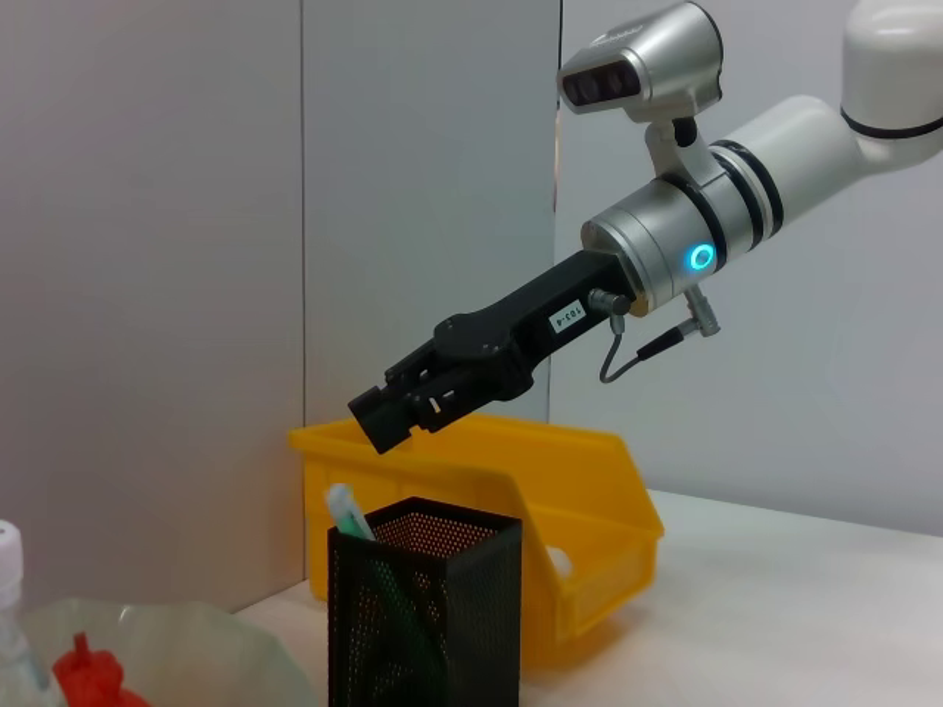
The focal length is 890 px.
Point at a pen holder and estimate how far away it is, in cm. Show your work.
Position in the image: (428, 619)
Edge pixels: (327, 602), (520, 602)
Size in the image = 520 - 327 = 193 px
Real size: about 9.7 cm
Depth = focal length * real size / size in the image = 890 * 9.7 / 193 = 44.7 cm
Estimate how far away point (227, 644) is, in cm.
45.3
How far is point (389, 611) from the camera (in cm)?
42.2
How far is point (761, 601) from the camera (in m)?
0.65
